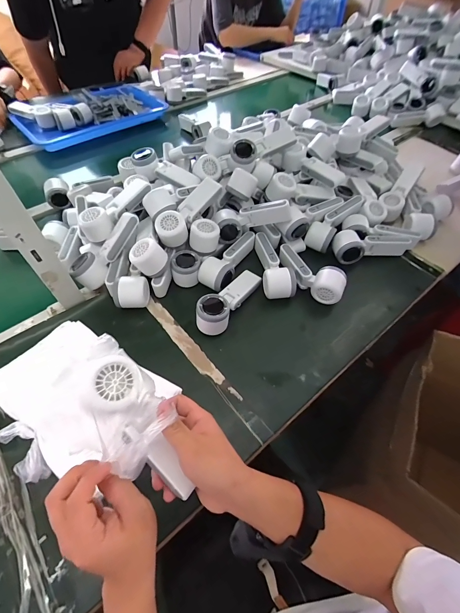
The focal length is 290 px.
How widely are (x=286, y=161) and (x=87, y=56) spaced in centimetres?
121.0

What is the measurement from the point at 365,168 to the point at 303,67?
2.906ft

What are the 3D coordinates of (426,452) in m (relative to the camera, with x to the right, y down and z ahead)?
(0.742, 0.553, 1.112)

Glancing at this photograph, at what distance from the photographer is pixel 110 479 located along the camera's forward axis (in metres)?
0.29

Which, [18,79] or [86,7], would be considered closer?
[86,7]

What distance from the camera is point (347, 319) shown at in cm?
56.2

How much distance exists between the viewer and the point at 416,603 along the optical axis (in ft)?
0.90

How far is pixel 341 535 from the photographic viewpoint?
332 mm

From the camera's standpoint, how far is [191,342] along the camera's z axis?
529mm

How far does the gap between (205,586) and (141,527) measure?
0.29m

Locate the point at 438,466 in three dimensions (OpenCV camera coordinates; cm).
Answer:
(78.6, 60.6, 111.2)

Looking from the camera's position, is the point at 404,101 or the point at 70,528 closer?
the point at 70,528

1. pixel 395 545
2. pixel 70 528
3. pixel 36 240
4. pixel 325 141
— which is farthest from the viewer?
pixel 325 141

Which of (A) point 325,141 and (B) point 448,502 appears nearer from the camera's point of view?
(A) point 325,141

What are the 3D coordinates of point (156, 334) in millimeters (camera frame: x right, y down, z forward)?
(-136, 51, 544)

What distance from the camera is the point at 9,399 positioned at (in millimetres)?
407

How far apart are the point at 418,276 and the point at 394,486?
1.438 ft

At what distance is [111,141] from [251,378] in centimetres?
93.0

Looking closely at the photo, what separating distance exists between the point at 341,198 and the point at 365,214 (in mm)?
65

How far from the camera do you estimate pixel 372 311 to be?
1.900 ft

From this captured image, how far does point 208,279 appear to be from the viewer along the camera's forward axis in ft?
1.88

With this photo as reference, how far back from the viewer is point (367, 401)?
55.53 inches

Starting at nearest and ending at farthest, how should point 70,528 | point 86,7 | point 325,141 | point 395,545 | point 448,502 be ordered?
point 70,528
point 395,545
point 325,141
point 86,7
point 448,502
